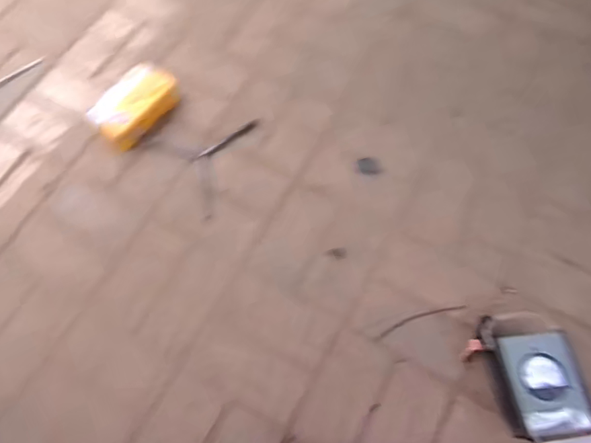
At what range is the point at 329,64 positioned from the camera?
1.103m

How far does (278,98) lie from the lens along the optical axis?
1.021m

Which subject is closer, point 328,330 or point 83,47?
point 328,330

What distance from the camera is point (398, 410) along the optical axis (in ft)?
2.591

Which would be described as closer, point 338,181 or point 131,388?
point 131,388

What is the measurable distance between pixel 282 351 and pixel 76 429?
1.127 ft

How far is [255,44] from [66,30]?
1.425 feet

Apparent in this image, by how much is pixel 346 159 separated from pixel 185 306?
1.304 ft

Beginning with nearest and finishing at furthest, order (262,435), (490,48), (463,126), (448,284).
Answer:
(262,435), (448,284), (463,126), (490,48)

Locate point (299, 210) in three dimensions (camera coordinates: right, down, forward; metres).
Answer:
(0.004, -0.021, 0.896)

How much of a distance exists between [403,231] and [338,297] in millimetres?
175

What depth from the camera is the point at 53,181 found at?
0.910 m

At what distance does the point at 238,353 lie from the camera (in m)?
0.810

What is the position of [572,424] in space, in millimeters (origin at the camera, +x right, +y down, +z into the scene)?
(385, 284, 740)

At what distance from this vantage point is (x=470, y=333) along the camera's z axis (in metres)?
0.843

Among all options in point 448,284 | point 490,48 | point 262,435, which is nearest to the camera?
point 262,435

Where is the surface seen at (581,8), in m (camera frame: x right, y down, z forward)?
(0.639, -0.481, 1.159)

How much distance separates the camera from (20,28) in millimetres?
1061

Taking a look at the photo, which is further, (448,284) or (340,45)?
(340,45)

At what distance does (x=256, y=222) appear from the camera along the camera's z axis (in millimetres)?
883

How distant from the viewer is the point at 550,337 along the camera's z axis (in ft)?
2.559

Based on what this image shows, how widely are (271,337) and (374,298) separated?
7.19 inches

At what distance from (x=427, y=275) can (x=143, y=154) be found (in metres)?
0.560
